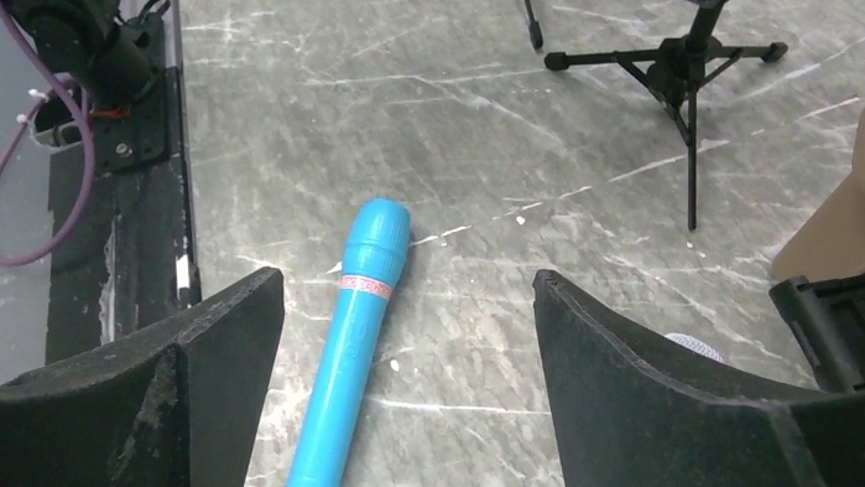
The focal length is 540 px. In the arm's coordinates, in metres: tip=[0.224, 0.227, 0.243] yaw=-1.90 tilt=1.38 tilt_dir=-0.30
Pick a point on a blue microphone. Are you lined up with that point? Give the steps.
Blue microphone: pixel (357, 342)
Where the gripper would land, going straight down: (466, 414)
Gap right in the picture: about -0.069 m
Gap up in the picture: about 0.041 m
Picture right, in the arm's axes = (cos(yaw), sin(yaw)) = (cos(-1.90), sin(-1.90)) = (-0.323, -0.946)
Picture up, in the arm's axes = (-sin(yaw), cos(yaw)) = (0.946, -0.323)
Move = gap right * picture right + gap up * picture up = -0.069 * (-0.323, -0.946) + 0.041 * (0.946, -0.323) = (0.061, 0.052) m
Target = tip + move = (0.224, 0.227) + (0.061, 0.052) = (0.285, 0.279) m
Length of the move = sqrt(0.061^2 + 0.052^2) = 0.080 m
Lined up (within 0.02 m)? 0.080 >= 0.02, so no
